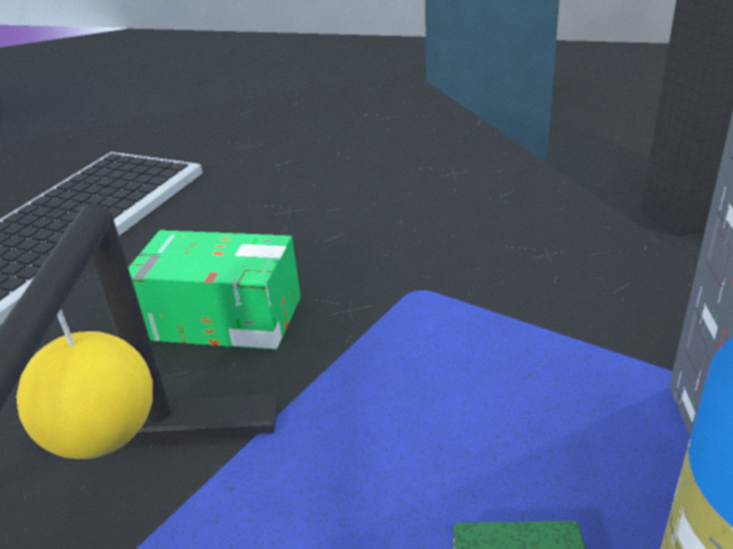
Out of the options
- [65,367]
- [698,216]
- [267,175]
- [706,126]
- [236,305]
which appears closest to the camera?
[65,367]

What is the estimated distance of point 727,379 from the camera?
221 millimetres

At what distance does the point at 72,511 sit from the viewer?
0.438 m

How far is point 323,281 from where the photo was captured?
628 mm

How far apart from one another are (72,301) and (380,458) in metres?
0.333

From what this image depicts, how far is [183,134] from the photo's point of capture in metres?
0.938

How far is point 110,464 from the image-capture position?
0.467m

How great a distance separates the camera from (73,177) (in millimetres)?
805

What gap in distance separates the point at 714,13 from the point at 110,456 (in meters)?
1.722

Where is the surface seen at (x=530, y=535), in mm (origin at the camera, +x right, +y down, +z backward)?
(86, 138, -372)

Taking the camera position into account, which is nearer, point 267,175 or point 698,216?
point 267,175

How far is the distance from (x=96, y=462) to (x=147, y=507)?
57 millimetres

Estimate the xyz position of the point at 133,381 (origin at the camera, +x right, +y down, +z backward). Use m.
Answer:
(-0.120, 0.055, -0.367)

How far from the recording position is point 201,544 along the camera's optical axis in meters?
0.410

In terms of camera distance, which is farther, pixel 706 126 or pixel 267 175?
pixel 706 126

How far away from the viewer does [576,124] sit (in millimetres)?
2676

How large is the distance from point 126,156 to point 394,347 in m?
0.472

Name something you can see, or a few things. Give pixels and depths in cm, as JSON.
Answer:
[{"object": "ball", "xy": [85, 395], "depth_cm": 35.0}, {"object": "box", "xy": [217, 288], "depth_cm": 53.0}, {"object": "keyboard", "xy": [15, 252], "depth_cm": 67.4}]
